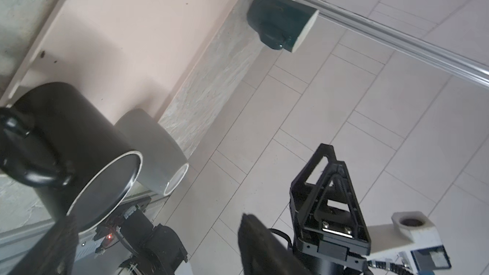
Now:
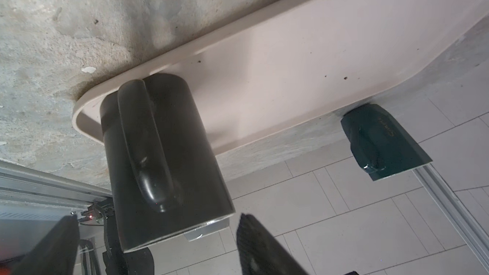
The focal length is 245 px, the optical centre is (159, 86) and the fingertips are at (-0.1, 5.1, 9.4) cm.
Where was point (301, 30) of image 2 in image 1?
out of view
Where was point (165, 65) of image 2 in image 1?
[16, 82]
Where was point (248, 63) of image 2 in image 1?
[103, 35]
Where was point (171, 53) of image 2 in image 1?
[18, 71]
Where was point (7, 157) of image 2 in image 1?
out of view
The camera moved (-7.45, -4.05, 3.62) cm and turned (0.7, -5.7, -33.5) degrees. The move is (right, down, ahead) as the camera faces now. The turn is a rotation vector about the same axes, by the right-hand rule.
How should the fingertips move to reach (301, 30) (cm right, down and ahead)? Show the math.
In image 1: out of view, so can't triangulate
Estimated depth ≈ 19.1 cm
Right of the camera ≈ 11.1 cm
Down from the camera ≈ -4.1 cm
From the fingertips = (right, down, depth) − fingertips = (11.1, -4.1, 19.1) − (-0.1, 5.1, 9.4) = (11.2, -9.2, 9.7) cm
Is that point where the fingertips would close? no
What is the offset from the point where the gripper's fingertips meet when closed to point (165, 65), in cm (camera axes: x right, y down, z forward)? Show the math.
In image 1: (16, 82)
Lens distortion: small
Corrected for the turn = (16, 82) rotated by (-0.7, 5.7, 33.5) degrees = (69, 17)
Disparity in x = 69 − 165 = -96 px
Pixels from centre = 69 − 159 = -90 px
Depth = (focal length × move right − pixels from centre × move ahead) ÷ disparity = (245 × (-7.45) − (-90) × 3.62) ÷ (-96) = (-1825.25 − (-325.8)) ÷ (-96) = -1499.45 ÷ (-96) = 15.6 cm
Right of the camera = (x − centre x) × depth ÷ focal length = (165 − 159) × 15.6 ÷ 245 = 0.4 cm
Down from the camera = (y − centre y) × depth ÷ focal length = (65 − 86) × 15.6 ÷ 245 = -1.3 cm
From the fingertips = (right, down, depth) − fingertips = (0.4, -1.3, 15.6) − (-0.1, 5.1, 9.4) = (0.5, -6.4, 6.2) cm
Is that point where the fingertips would close? no
